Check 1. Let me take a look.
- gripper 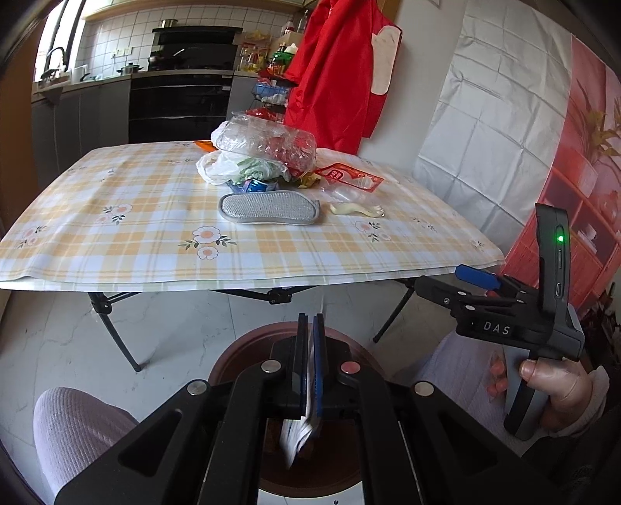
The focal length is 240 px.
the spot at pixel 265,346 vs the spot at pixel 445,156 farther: The spot at pixel 445,156
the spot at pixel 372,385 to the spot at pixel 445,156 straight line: 106.6 centimetres
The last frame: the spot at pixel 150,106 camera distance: 136.5 centimetres
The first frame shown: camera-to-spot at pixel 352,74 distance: 60.3 centimetres
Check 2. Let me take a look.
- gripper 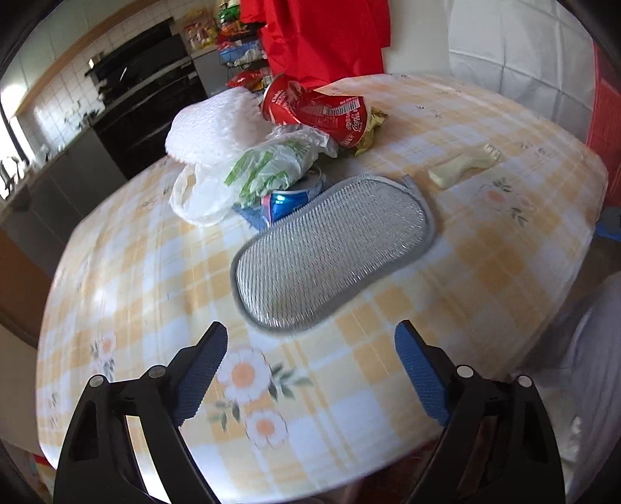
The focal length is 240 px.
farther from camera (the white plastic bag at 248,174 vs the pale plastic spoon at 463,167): The pale plastic spoon
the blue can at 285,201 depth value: 18.8 centimetres
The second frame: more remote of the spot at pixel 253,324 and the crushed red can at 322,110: The crushed red can at 322,110
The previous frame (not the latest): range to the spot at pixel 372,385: 6.8 centimetres
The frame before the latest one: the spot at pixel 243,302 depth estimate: 83.5 centimetres
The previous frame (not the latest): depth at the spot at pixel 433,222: 55.0 centimetres
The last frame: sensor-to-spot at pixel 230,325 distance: 16.3 centimetres
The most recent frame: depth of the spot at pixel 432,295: 14.4 centimetres
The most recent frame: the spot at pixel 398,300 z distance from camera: 14.8 centimetres
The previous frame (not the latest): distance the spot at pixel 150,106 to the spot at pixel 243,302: 187.2 centimetres
